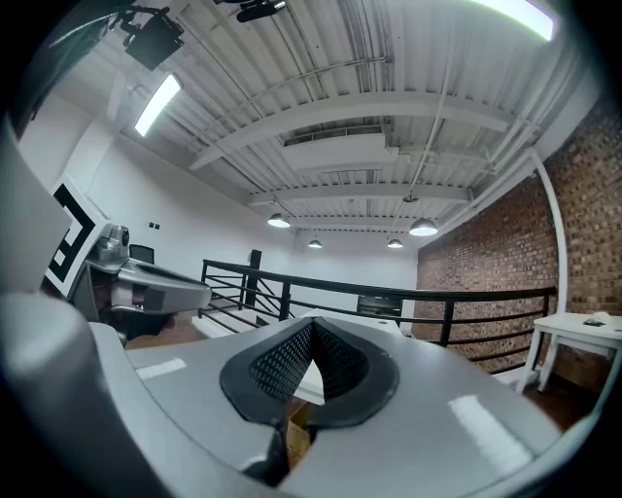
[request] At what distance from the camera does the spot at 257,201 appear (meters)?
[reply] Approx. 3.993m.
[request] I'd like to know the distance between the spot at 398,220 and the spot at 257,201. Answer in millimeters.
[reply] Approx. 4526mm.
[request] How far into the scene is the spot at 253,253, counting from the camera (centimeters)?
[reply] Approx. 289.8cm.
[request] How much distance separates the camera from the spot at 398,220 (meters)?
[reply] Approx. 4.448m.
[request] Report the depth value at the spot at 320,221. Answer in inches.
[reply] Approx. 211.7in.
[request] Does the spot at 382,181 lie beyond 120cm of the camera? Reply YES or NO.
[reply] YES.
